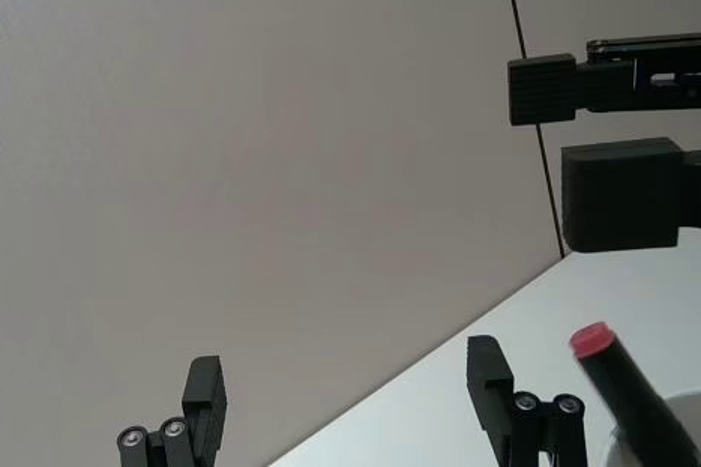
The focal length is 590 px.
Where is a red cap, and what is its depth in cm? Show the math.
Pixel: (595, 337)
Edges: (573, 349), (609, 330)
Span in the image = sqrt((609 - 573)^2 + (349 - 330)^2) = 41 px
Physical span: about 1.3 cm
Depth = focal length * physical span / span in the image = 590 * 1.3 / 41 = 18.7 cm
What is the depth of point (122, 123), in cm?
32.1
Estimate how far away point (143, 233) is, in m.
0.33
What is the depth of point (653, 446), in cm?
17.9
